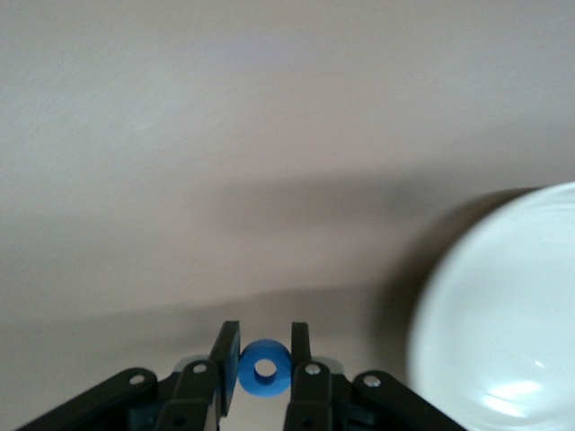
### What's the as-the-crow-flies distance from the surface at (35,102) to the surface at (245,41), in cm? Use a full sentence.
As the crow flies, the surface at (35,102) to the surface at (245,41) is 11.8 centimetres.

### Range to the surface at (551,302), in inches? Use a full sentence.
In camera coordinates, the surface at (551,302) has a depth of 8.8 inches.

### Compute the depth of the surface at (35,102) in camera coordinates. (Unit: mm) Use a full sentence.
Measured from the camera, the surface at (35,102) is 186 millimetres away.

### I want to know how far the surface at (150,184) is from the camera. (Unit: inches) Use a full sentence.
The range from the camera to the surface at (150,184) is 7.8 inches.

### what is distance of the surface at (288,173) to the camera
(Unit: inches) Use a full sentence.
Seen from the camera, the surface at (288,173) lies at a depth of 7.9 inches.

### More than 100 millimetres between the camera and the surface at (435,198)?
Yep

